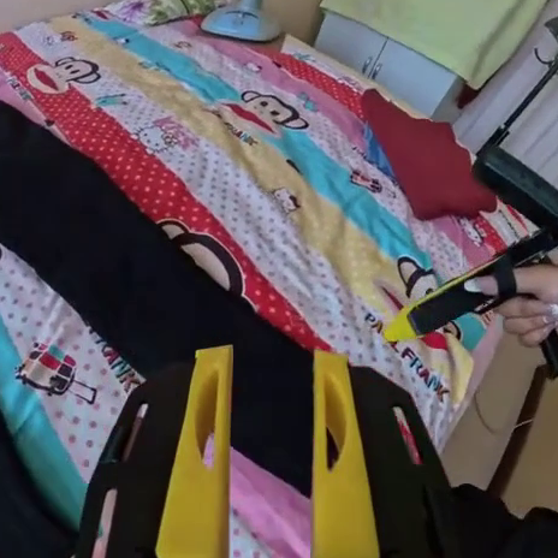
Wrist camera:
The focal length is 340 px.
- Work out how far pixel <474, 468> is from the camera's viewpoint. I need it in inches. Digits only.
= 51.0
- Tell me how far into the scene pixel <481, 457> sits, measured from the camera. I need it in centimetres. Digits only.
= 133.6
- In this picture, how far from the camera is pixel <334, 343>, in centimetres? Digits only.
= 50.8
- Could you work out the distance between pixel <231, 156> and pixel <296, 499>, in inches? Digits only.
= 25.3
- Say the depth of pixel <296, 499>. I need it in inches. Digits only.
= 14.1
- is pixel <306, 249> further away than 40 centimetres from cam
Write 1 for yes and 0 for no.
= 1
